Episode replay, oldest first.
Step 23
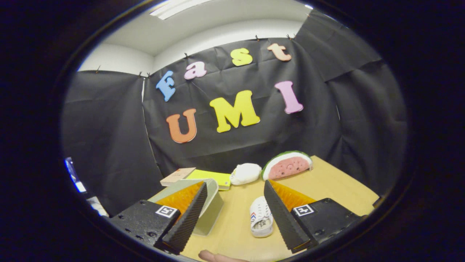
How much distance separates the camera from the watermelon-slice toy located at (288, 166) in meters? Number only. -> 0.552
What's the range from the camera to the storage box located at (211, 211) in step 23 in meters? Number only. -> 0.316
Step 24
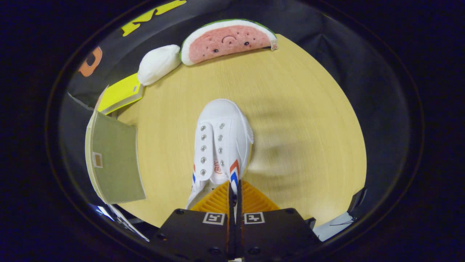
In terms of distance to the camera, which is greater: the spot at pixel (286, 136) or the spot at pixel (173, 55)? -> spot at pixel (173, 55)
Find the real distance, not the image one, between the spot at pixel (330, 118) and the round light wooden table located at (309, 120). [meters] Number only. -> 0.062
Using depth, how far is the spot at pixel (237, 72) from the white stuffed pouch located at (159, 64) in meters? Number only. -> 0.251
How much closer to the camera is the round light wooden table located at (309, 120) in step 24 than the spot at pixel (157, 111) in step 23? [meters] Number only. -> 0.766
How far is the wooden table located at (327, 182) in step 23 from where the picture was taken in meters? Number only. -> 0.362
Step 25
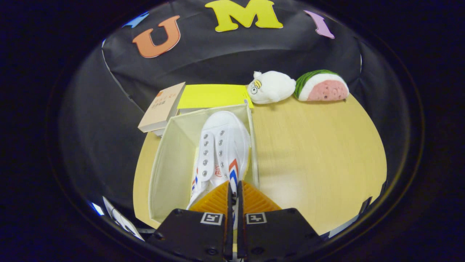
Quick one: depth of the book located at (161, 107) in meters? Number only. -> 0.374
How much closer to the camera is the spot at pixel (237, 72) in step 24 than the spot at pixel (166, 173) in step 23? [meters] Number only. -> 0.695
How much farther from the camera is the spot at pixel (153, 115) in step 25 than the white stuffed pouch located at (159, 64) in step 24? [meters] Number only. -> 0.122
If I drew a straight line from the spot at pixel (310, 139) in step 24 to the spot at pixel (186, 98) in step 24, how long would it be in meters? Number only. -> 0.303
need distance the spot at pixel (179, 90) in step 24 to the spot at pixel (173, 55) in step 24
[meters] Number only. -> 0.149
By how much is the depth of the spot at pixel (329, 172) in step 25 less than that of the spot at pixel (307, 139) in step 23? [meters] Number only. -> 0.600
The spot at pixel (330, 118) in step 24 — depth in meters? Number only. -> 0.194
